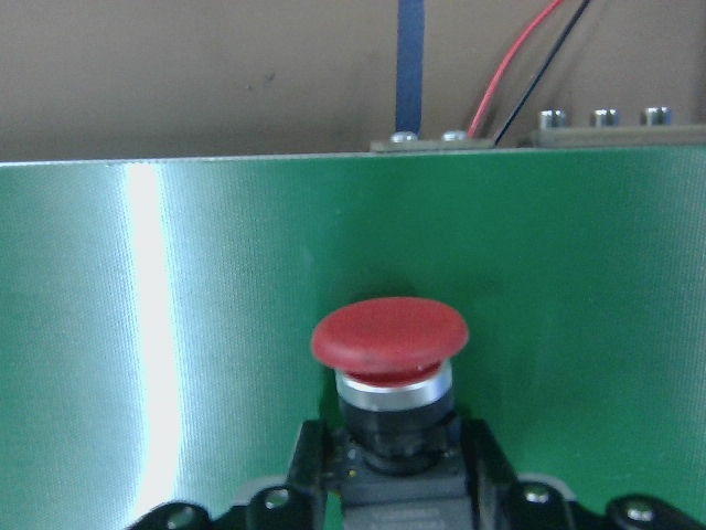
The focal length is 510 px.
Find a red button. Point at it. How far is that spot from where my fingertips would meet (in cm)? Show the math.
Where the fingertips would meet: pixel (392, 449), depth ≈ 16.0 cm
Red button: pixel (386, 341), depth ≈ 12.8 cm
Forward = object depth − fingertip depth = 12.8 − 16.0 = -3.2 cm
Right of the fingertips ≈ -0.4 cm
Down from the fingertips ≈ -3.9 cm
Straight-line distance = √(forward² + right² + down²) = √((-3.2)² + (-0.4)² + (-3.9)²) = 5.1 cm
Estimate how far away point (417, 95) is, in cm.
20.4
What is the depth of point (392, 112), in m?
0.21
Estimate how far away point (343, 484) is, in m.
0.12
